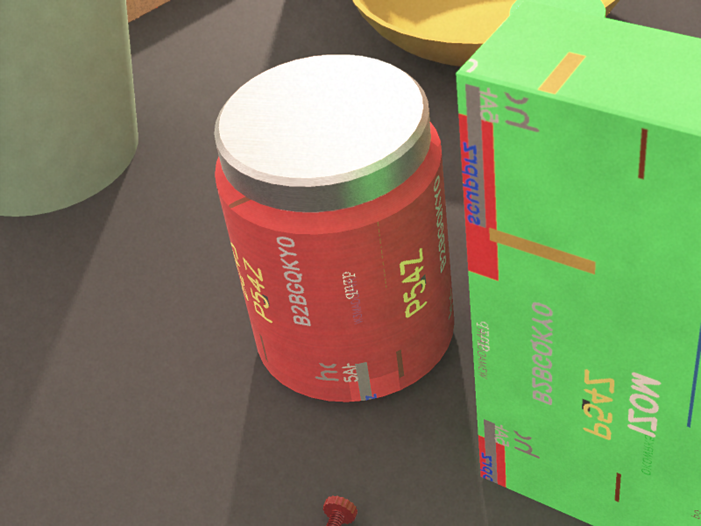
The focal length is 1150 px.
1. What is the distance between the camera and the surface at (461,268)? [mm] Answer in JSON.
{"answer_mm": 498}
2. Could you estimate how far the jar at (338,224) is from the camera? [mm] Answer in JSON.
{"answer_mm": 384}
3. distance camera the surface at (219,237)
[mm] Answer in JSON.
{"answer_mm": 532}
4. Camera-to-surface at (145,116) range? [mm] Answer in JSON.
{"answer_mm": 609}
